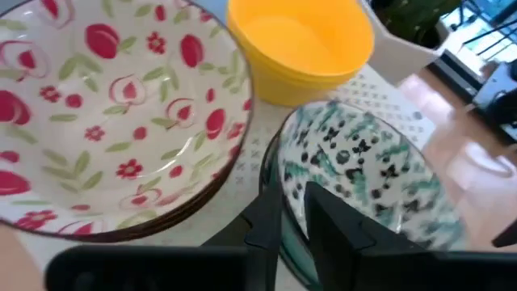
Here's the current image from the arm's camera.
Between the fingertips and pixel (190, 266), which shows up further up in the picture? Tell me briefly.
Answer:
In the picture, the fingertips appear further up.
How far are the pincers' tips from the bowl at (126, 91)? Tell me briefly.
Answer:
The gap between the jaw tips and the bowl at (126, 91) is about 4.7 inches.
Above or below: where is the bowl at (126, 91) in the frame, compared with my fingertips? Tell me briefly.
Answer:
In the frame, the bowl at (126, 91) is above the fingertips.
